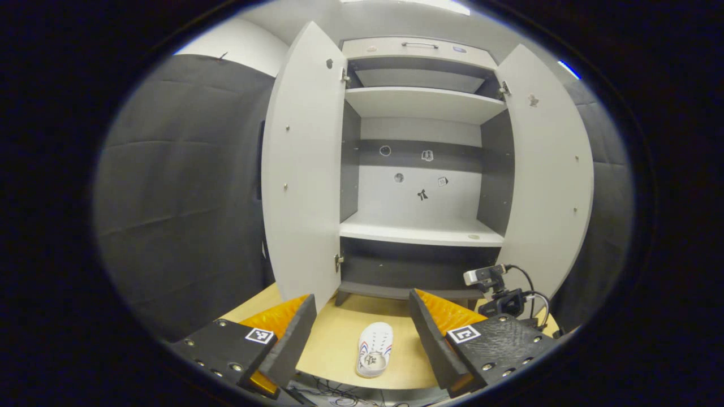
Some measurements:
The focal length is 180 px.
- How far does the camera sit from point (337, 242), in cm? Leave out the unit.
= 50.1
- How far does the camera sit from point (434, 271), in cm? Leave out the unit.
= 60.8
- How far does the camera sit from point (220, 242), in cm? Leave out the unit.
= 79.2
